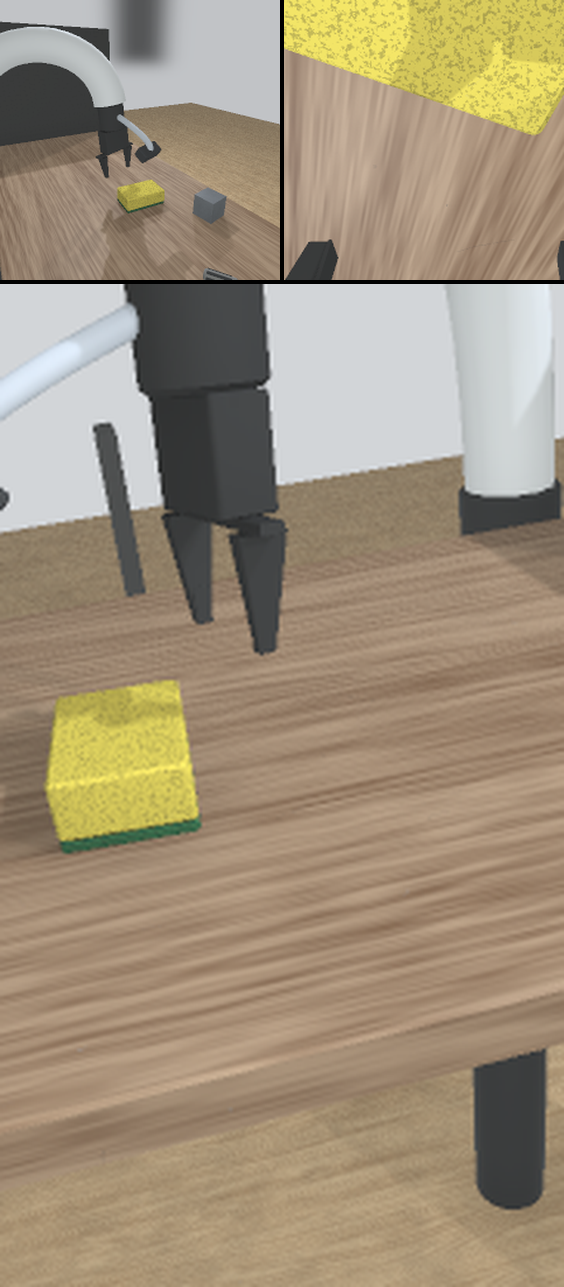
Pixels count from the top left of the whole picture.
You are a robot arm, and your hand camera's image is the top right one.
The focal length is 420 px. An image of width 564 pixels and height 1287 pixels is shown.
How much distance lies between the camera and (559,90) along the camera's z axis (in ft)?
0.390

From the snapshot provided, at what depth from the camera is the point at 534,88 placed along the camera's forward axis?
0.120 m

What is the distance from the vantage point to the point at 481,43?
0.115m

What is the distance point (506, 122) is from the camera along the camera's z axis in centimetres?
12.9

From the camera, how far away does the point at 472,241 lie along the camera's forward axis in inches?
8.82

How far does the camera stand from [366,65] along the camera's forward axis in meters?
0.126
